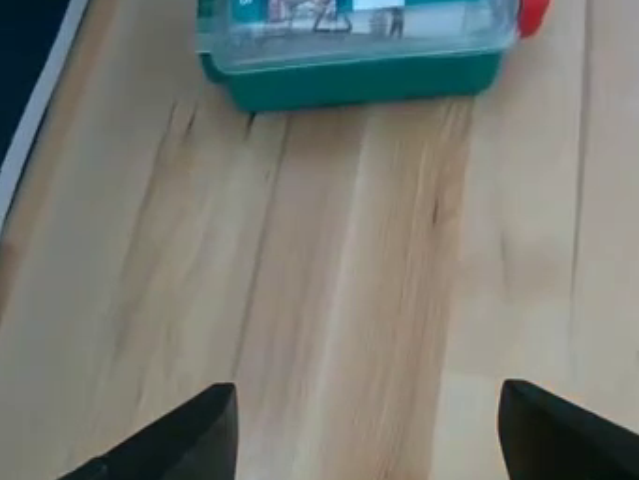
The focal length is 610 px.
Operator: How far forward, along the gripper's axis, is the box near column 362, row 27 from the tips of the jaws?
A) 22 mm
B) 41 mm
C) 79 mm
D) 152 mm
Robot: D)
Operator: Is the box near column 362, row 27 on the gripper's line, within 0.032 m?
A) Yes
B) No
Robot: B)
